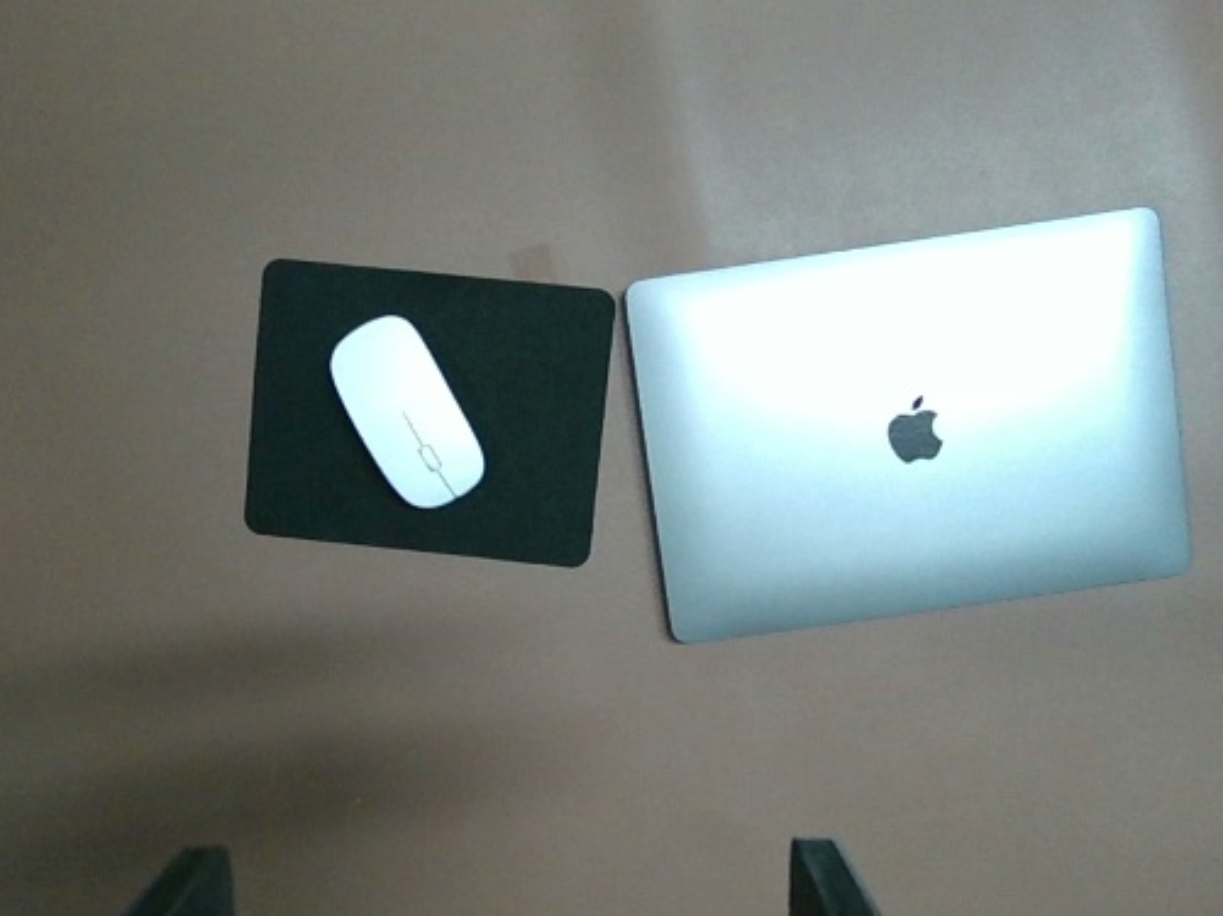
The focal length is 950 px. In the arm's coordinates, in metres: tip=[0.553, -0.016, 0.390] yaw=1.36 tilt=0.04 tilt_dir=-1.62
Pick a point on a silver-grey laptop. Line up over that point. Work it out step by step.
Silver-grey laptop: at (923, 423)
Going straight down, the gripper lands at: (588, 548)
Gap right in the picture ≈ 0.193 m
Gap up in the picture ≈ 0.070 m
Picture right, in the arm's axes = (cos(yaw), sin(yaw)) = (cos(1.36), sin(1.36)) = (0.209, 0.978)
Picture up, in the arm's axes = (-sin(yaw), cos(yaw)) = (-0.978, 0.209)
Move = gap right · picture right + gap up · picture up = 0.193 · (0.209, 0.978) + 0.070 · (-0.978, 0.209) = (-0.028, 0.203) m
New position = tip + move = (0.553, -0.016) + (-0.028, 0.203) = (0.525, 0.187) m
Distance to move = √((-0.028)² + 0.203²) = 0.205 m
Lined up before the move (within 0.02 m)? 0.205 ≥ 0.02, so no
